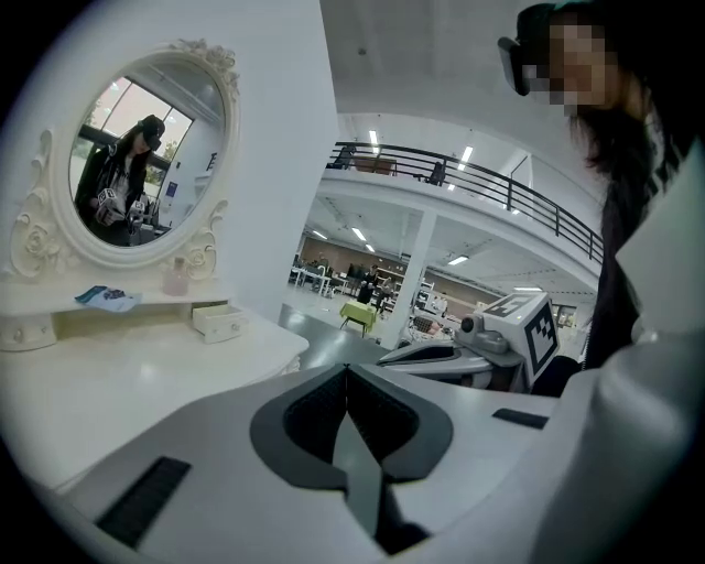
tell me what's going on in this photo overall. a wide fisheye view shows gripper jaws next to a white vanity table with an ornate mirror. someone in a dark cap stands on the right, and another gripper with a black and white marker cube is near them. behind is a big open room with tables, people and an upper level with a railing.
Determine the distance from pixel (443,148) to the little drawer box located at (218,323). approx 19.4 ft
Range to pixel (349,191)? Roughly 9.3 ft from the viewpoint.
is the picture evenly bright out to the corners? no, the corners go black
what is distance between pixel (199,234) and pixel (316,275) approx 16.1 ft
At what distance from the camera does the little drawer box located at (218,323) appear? Estimated at 1.2 ft.
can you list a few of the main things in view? a vanity table, a mirror, gripper jaws, a person, a balcony railing
